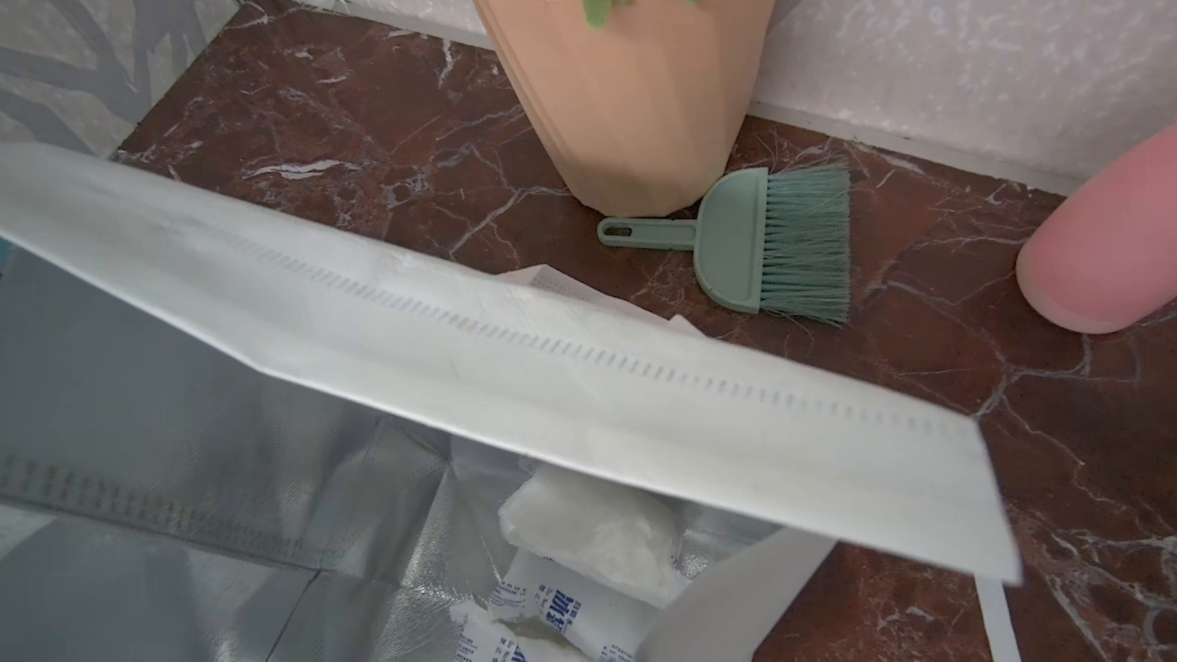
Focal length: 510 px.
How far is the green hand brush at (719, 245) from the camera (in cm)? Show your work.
Real span ≈ 18.3 cm
Edges: (609, 245), (848, 245)
Span in the image = 848 − 609 = 239 px
Depth = focal length × real span / span in the image = 510 × 18.3 / 239 = 39.1 cm
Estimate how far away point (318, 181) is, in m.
0.478
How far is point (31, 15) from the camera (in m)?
0.492
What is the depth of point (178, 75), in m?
0.609
